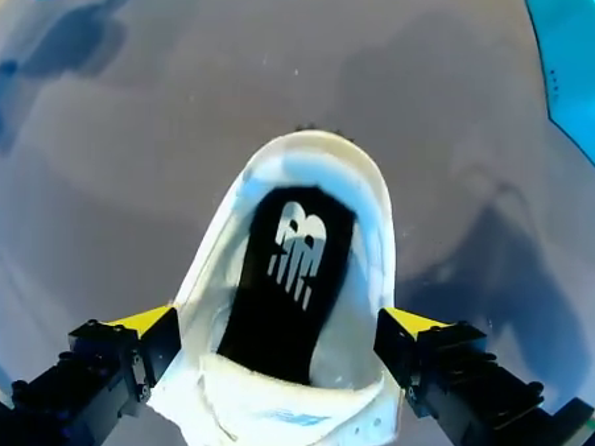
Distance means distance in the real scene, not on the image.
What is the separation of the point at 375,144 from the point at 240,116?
105 millimetres

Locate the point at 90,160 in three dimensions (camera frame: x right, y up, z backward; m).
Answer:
(-0.183, 0.054, -0.192)

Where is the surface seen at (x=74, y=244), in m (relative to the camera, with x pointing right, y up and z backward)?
(-0.201, -0.023, -0.192)

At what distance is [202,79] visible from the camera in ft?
0.642

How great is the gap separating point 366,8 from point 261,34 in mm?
107

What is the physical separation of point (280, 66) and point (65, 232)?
0.802 feet

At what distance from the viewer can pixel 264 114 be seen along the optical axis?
0.198 m

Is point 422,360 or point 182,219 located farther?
point 182,219

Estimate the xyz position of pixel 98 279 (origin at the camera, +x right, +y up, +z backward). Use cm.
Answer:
(-17.2, -5.2, -19.3)

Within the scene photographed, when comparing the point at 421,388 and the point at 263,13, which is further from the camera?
the point at 263,13

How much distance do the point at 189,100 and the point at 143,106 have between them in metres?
0.044

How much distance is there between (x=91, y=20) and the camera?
0.614 ft

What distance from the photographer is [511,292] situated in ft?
0.691

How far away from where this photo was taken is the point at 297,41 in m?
0.199

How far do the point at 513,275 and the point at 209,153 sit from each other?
0.301 meters

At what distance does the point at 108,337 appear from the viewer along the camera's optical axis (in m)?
0.064

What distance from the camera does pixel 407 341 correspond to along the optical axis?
0.268 ft

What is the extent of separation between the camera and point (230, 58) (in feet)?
0.645

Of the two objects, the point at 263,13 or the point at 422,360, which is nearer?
the point at 422,360

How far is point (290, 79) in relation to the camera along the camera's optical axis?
0.199 m

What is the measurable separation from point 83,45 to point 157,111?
155 millimetres
